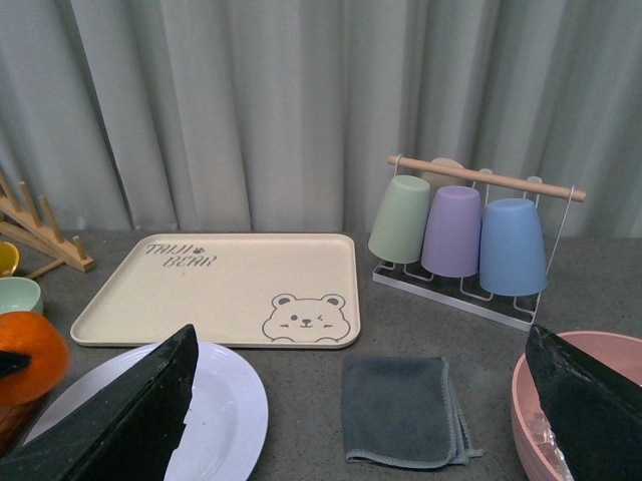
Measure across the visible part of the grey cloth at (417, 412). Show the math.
Physical span ≈ 12.1 cm
Endpoints: (342, 412), (460, 412)
Span in the image = 460 − 342 = 118 px
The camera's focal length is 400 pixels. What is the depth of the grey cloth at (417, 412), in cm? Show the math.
Depth = focal length × physical span / span in the image = 400 × 12.1 / 118 = 41.0 cm
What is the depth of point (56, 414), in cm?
38.6
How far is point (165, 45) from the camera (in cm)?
61.0
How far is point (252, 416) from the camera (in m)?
0.385
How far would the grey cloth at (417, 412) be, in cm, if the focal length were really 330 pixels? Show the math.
Depth = focal length × physical span / span in the image = 330 × 12.1 / 118 = 33.8 cm
